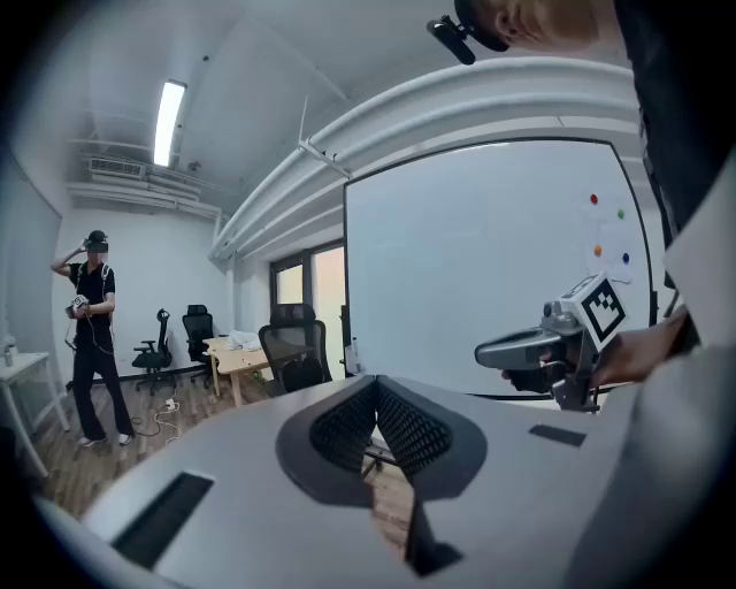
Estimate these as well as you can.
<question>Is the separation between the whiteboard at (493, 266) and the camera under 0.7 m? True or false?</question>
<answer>True.</answer>
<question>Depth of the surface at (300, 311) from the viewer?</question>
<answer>1.30 m.</answer>
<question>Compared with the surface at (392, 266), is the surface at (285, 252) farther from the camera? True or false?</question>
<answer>True.</answer>
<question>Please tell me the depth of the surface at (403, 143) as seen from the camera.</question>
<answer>0.78 m.</answer>
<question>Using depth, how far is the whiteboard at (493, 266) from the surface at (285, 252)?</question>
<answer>2.20 m.</answer>
